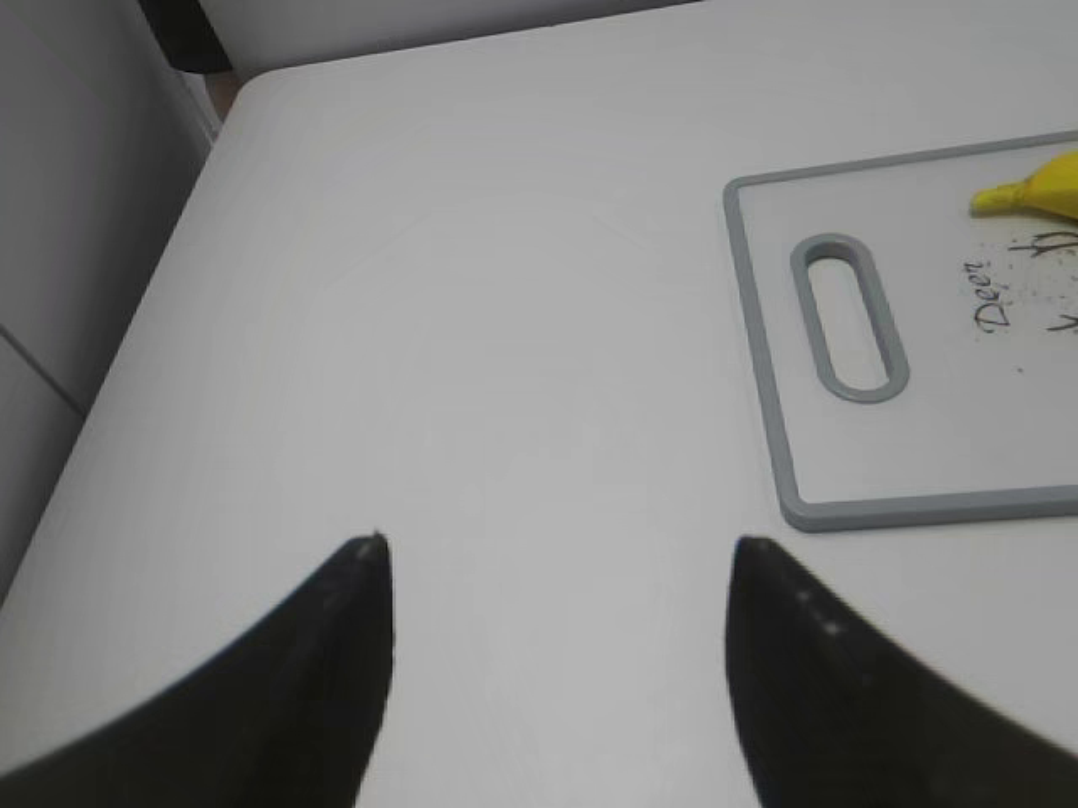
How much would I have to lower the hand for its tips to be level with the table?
approximately 8.7in
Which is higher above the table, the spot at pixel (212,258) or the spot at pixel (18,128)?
the spot at pixel (18,128)
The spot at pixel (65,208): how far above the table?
approximately 2.1in
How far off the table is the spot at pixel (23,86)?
approximately 4.5in
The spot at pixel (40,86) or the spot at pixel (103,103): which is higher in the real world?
the spot at pixel (40,86)
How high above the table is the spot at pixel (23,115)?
approximately 4.2in
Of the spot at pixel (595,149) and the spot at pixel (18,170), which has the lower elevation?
the spot at pixel (595,149)
